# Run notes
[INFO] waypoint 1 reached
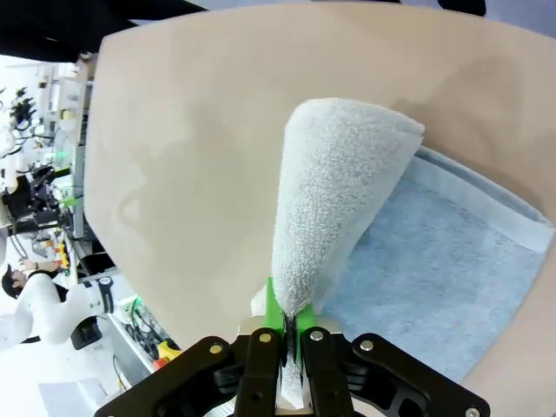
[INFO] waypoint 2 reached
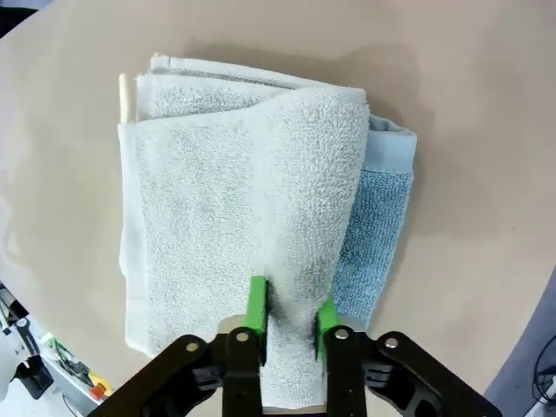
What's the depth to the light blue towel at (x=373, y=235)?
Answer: 15.8 centimeters
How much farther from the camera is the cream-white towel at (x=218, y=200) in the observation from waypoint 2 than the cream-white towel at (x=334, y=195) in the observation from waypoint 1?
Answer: 4.7 centimeters
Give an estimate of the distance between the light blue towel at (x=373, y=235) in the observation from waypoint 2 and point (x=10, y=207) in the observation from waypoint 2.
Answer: 60.0 centimeters
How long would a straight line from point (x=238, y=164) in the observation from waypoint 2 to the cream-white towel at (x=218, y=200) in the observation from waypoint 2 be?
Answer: 2.5 centimeters
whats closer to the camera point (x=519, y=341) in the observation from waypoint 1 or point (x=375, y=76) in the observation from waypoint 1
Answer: point (x=519, y=341) in the observation from waypoint 1
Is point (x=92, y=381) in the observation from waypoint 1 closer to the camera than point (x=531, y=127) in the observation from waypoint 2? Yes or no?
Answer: no
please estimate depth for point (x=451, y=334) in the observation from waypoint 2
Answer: 18.7 centimeters
